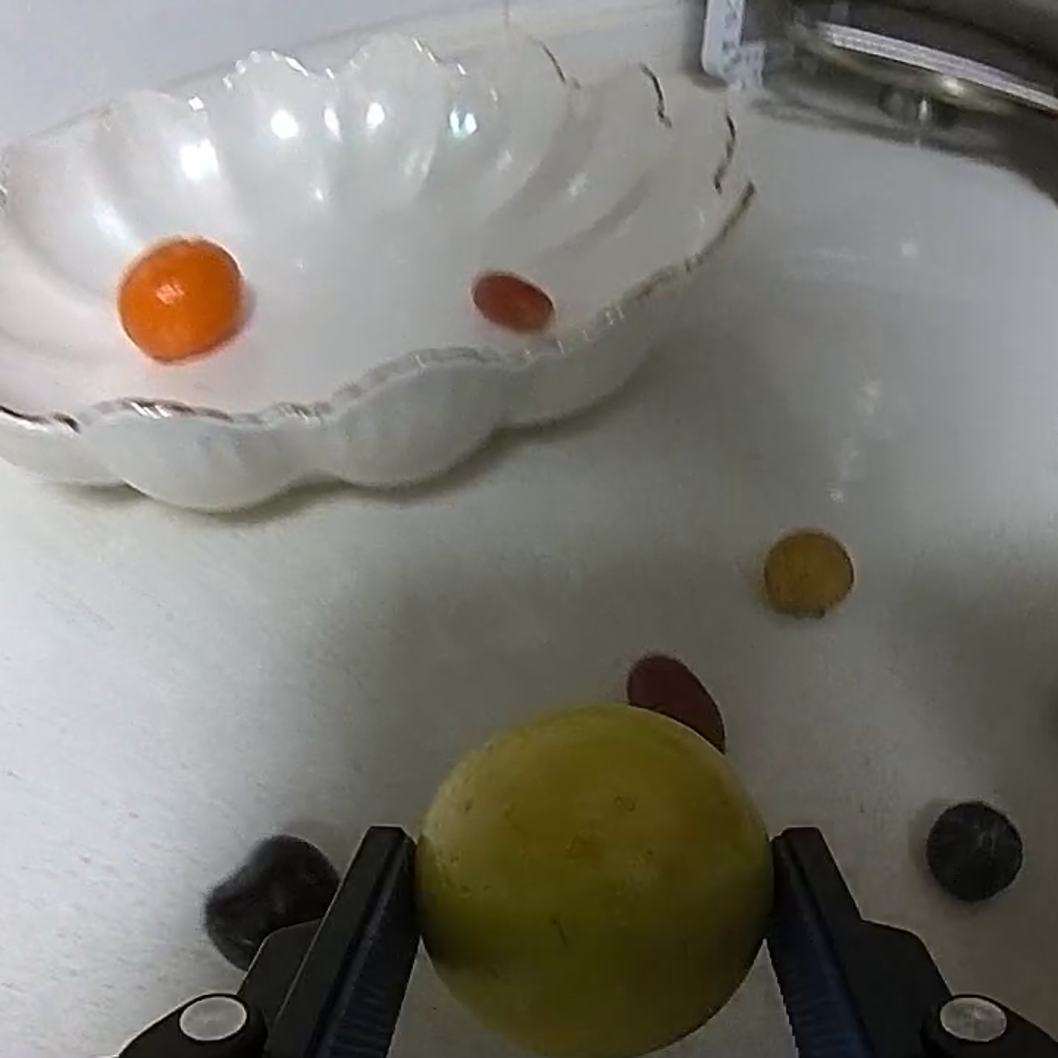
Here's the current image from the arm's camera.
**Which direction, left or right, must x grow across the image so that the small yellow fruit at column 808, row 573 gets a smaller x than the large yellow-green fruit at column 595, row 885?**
Left.

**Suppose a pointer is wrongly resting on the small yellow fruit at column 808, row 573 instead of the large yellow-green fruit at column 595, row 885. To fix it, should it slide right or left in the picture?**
Left.

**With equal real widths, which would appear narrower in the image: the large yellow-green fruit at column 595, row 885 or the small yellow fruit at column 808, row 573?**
The small yellow fruit.

